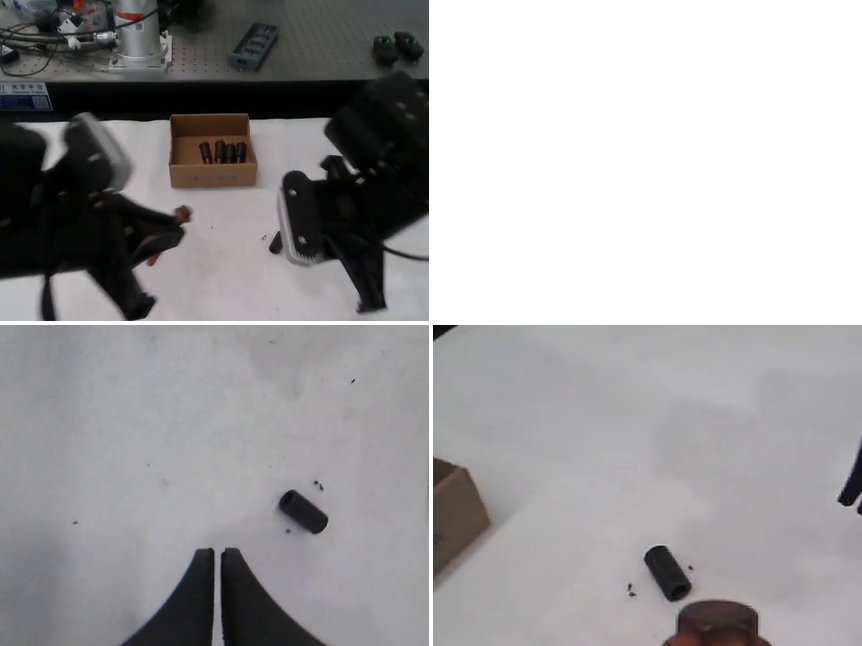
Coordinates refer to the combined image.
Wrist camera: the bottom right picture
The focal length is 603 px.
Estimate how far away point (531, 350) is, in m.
0.534
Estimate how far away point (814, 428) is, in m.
0.467
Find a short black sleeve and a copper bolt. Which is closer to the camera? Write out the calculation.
Short black sleeve: at (666, 574), depth ~ 35.8 cm
Copper bolt: at (717, 642), depth ~ 10.1 cm
Compare the depths: 10.1 < 35.8
Closer: copper bolt
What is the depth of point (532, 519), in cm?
41.1
